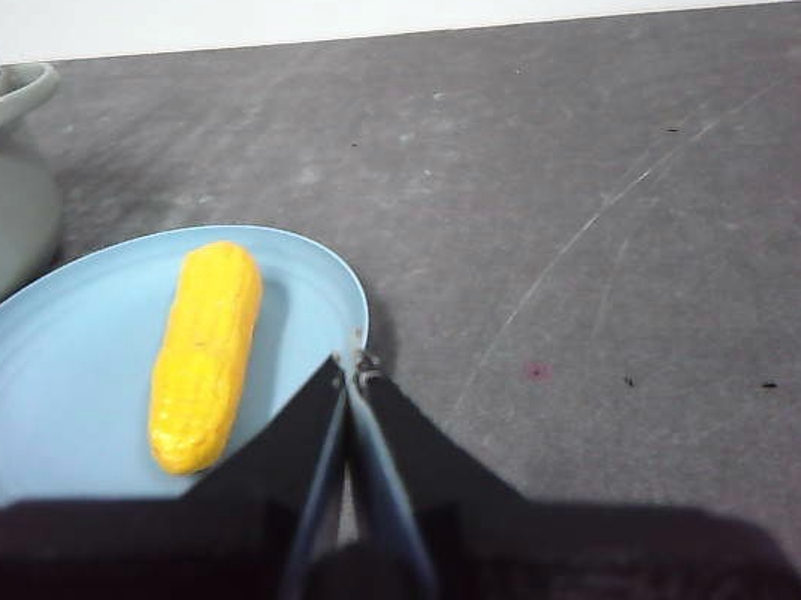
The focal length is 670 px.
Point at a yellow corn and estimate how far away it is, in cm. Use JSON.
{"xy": [206, 345], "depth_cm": 27.9}
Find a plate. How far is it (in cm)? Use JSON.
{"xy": [33, 409], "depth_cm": 30.5}
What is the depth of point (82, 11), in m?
0.80
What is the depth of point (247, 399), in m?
0.29
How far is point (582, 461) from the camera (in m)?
0.25
